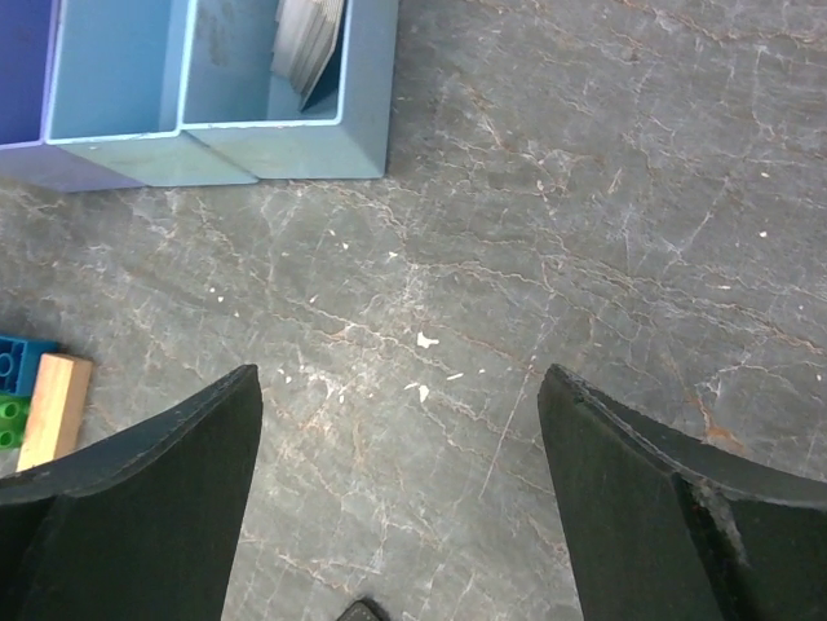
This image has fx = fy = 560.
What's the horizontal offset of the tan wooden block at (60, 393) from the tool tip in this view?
Left 19.4 cm
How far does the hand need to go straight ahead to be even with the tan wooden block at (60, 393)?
About 8.1 cm
